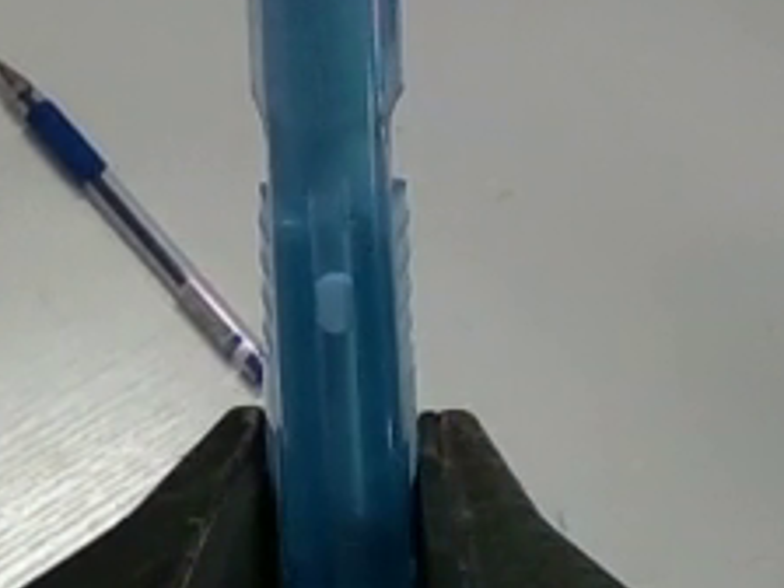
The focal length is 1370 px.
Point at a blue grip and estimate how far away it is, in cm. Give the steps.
Pixel: (57, 134)
Endpoints: (30, 105), (93, 176)
Size in pixels = √((93 - 30)² + (176 - 105)²) = 95 px
Actual size ≈ 3.0 cm
Distance = focal length · actual size / size in pixels = 1370 · 3.0 / 95 = 43.3 cm
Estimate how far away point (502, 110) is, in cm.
49.9
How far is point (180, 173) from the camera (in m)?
0.43
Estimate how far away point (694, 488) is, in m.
0.43
